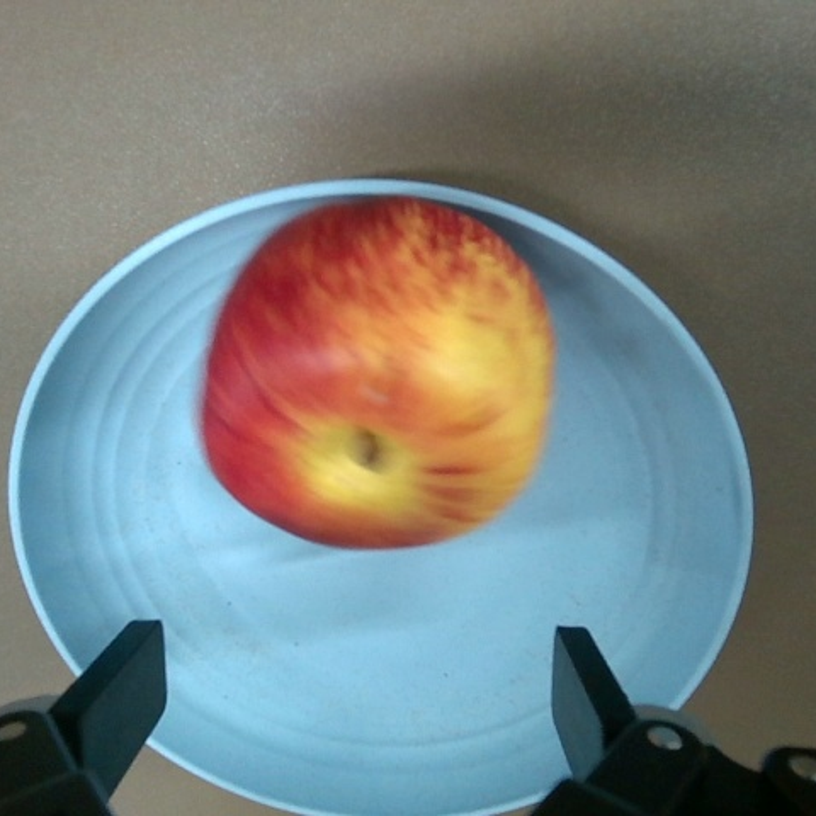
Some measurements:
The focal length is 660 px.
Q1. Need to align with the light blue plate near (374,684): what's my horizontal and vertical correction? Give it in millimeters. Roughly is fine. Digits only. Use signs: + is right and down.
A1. [+1, +32]

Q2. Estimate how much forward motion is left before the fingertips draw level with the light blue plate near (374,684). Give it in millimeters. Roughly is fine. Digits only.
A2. 51

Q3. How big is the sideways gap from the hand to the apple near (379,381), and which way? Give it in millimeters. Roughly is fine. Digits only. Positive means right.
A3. +7

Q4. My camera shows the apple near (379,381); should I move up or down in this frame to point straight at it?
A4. up

